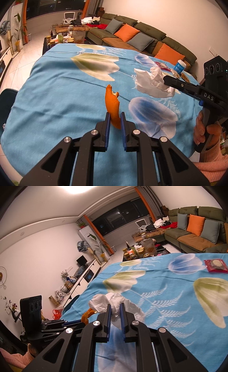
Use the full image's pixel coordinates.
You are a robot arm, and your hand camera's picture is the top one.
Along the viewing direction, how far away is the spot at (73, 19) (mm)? That's 1943 mm.
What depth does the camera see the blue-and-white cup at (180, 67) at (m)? Around 0.375 m.
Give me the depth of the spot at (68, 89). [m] About 0.172 m.
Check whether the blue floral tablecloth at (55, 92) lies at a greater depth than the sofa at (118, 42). No
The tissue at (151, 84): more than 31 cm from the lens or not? No
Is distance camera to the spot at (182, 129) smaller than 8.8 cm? No
